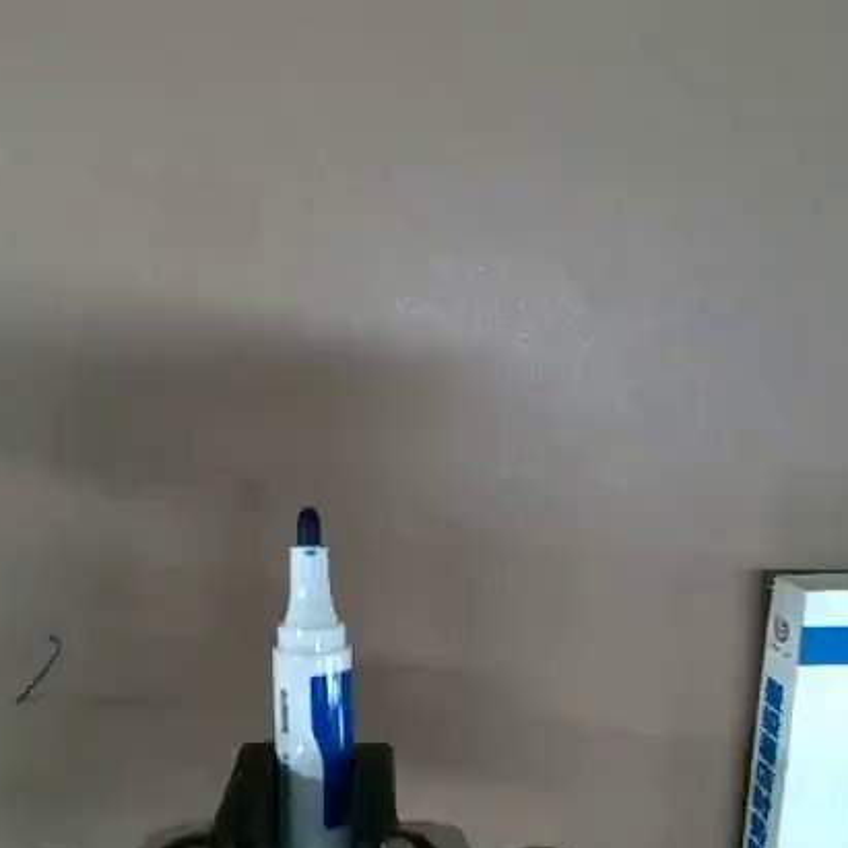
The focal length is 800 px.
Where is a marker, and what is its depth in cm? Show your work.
Pixel: (310, 659)
Edges: (277, 748), (351, 748)
Apparent size = 351 − 277 = 74 px
Actual size ≈ 1.3 cm
Depth = focal length × actual size / apparent size = 800 × 1.3 / 74 = 14.1 cm
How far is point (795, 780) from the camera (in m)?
0.183
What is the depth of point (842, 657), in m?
0.178
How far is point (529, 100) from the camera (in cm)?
17.5
